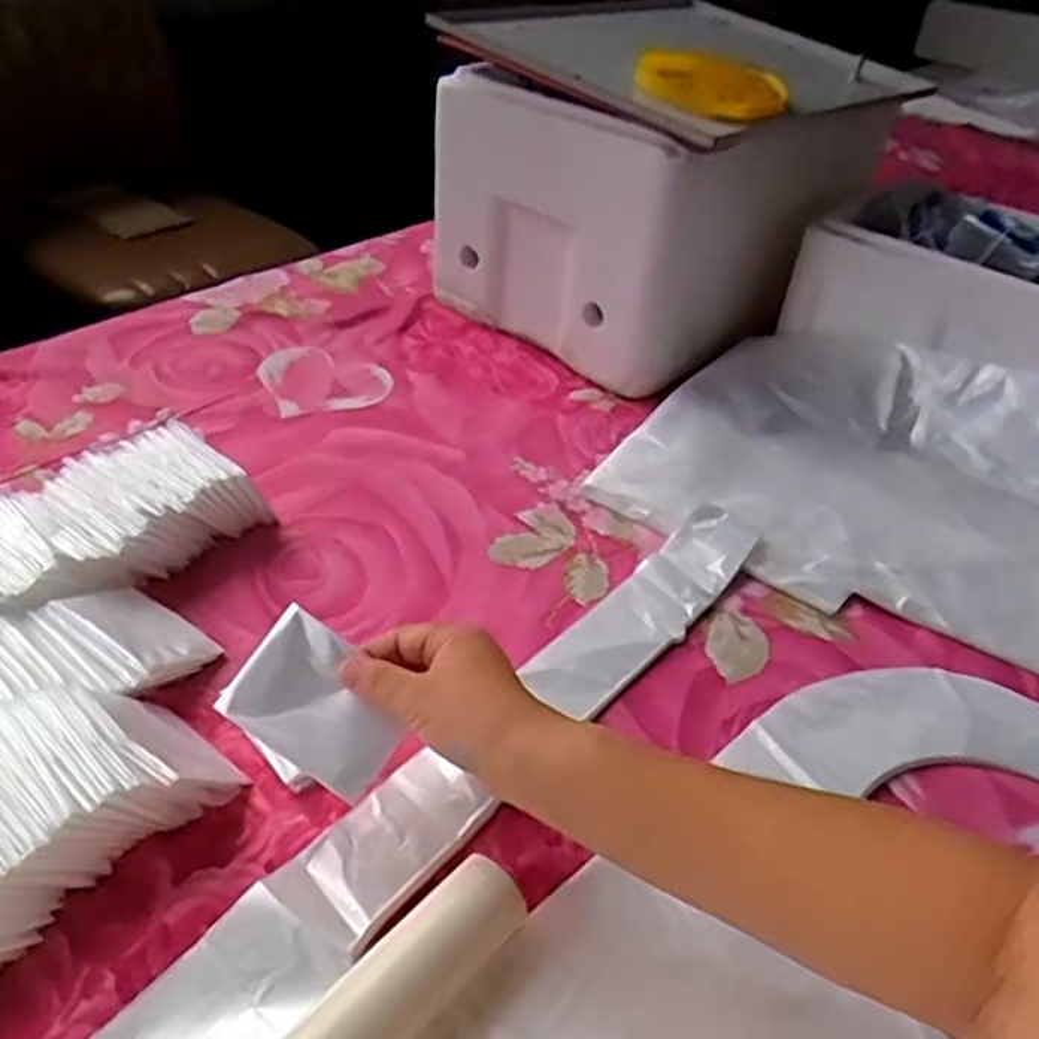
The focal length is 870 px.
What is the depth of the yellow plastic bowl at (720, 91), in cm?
75.6
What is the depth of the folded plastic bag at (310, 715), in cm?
43.0
